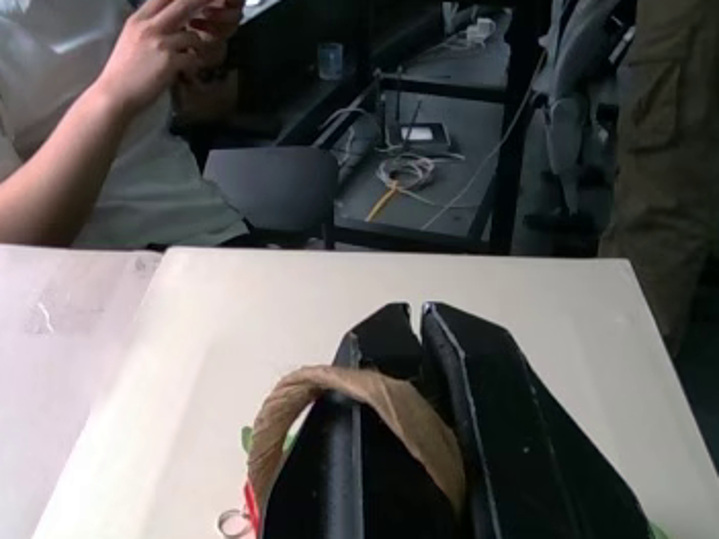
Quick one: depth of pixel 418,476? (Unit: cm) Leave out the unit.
6.6

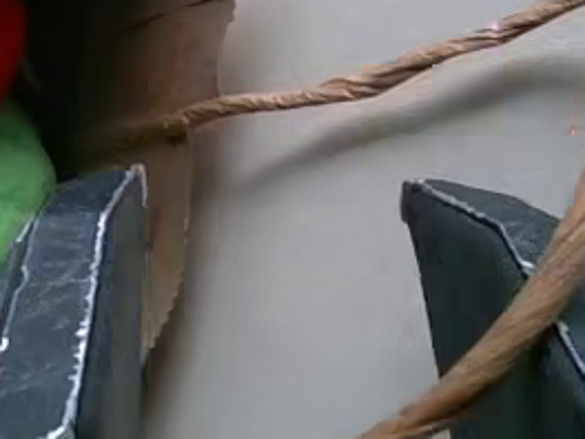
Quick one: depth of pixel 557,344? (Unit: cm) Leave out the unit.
7.2

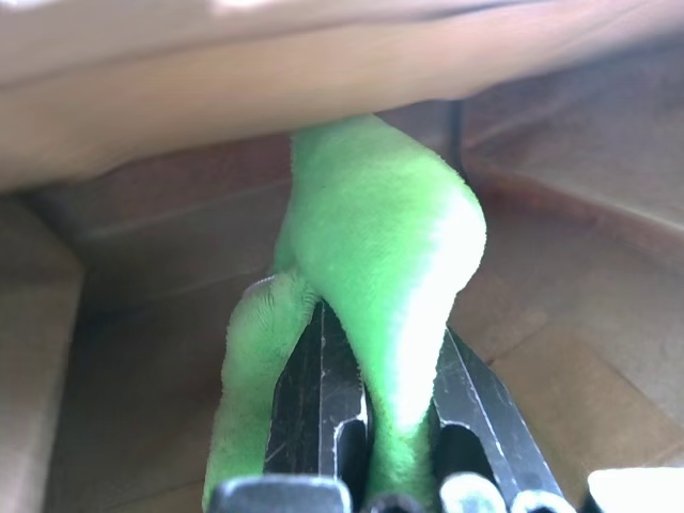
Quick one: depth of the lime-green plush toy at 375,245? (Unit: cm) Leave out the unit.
6.9

